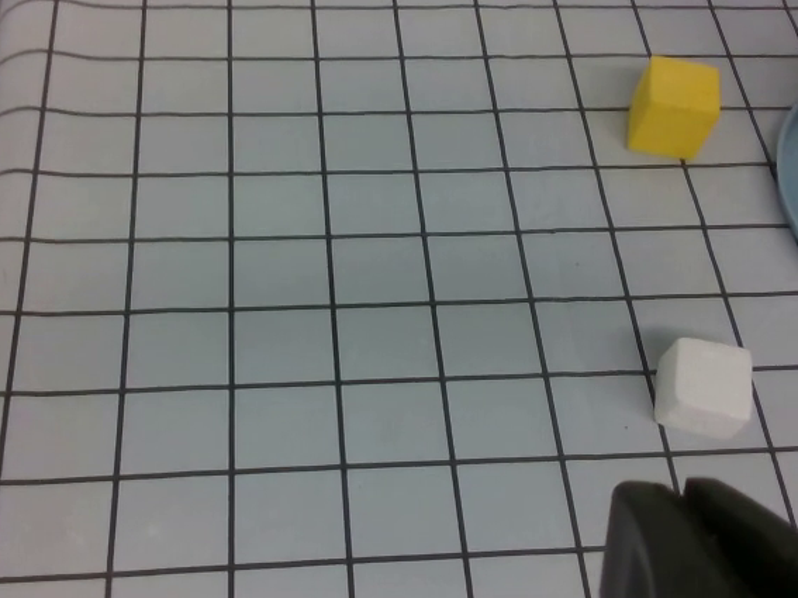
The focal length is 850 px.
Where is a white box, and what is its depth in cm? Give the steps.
Pixel: (705, 398)
Edges: (696, 433), (713, 343)
Size in the image = √((713 - 696)² + (433 - 343)²) = 92 px
Real size ≈ 4.2 cm
Distance from the camera = focal length · real size / size in the image = 850 · 4.2 / 92 = 38.8 cm
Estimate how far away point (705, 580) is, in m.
0.088
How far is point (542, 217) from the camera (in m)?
0.463
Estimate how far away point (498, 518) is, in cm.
38.0
